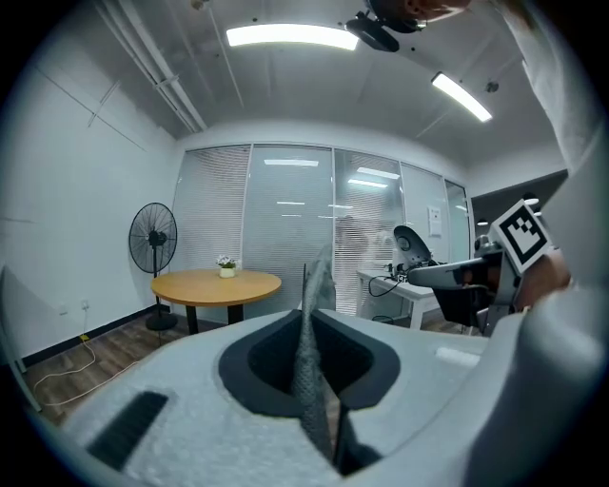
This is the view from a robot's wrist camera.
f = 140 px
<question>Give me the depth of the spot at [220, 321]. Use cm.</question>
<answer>Depth: 154.9 centimetres.</answer>
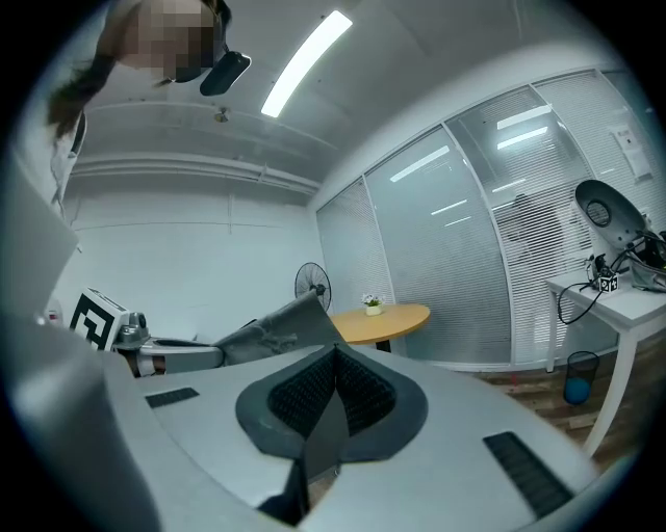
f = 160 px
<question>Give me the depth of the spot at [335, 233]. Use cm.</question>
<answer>Depth: 232.6 centimetres.</answer>
